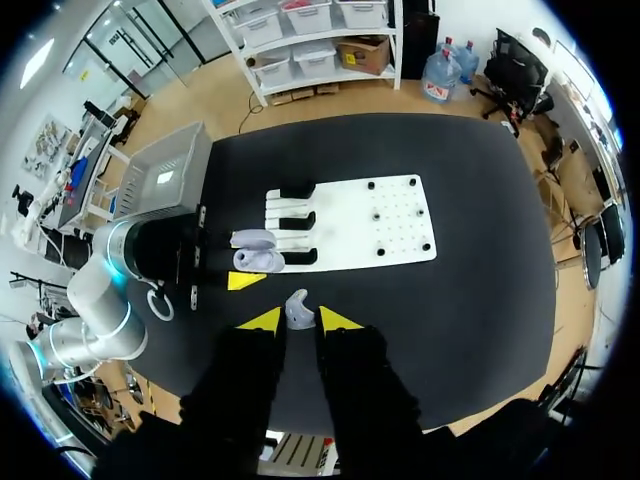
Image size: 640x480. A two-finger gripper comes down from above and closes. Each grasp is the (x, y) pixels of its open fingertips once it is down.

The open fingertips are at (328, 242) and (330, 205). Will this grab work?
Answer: No

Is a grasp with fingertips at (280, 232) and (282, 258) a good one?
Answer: No

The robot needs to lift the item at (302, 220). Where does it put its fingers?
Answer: [[299, 214], [300, 237]]

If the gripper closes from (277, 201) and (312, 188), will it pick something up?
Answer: No

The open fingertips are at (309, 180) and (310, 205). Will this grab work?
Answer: Yes

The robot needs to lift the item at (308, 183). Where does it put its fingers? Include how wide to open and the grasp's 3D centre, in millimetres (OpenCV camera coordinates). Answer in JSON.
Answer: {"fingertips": [[296, 182], [297, 208]], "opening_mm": 54, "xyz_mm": [-19, -69, 380]}

